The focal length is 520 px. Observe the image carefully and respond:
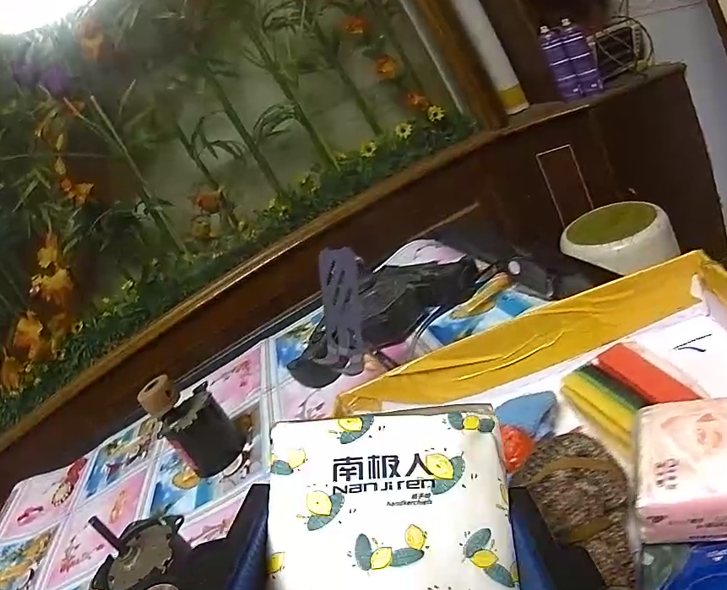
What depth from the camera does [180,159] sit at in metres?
1.299

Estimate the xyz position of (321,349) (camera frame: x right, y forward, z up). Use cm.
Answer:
(-3.8, 46.2, -4.9)

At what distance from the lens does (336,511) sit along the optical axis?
10.0 cm

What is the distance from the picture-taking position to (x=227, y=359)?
2.210ft

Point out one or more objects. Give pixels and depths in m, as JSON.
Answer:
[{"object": "blue wrapped pack", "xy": [724, 589], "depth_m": 0.113}, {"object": "white lemon-print handkerchief pack", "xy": [394, 581], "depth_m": 0.090}]

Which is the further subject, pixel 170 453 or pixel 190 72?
pixel 190 72

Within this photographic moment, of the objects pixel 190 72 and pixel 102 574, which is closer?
pixel 102 574

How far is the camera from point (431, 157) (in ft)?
4.429

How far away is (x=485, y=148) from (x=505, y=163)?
2.82 inches

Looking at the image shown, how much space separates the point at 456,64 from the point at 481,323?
43.93 inches

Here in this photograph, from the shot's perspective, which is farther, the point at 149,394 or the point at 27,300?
the point at 27,300

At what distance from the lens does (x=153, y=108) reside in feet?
4.065

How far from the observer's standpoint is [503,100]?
145.3 cm

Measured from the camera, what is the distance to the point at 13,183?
46.04 inches

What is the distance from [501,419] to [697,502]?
0.113 metres

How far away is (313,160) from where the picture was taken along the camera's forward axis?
138.4 centimetres

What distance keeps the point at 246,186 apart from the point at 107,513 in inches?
40.89

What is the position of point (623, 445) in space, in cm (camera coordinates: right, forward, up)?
(11.4, 20.0, -6.4)
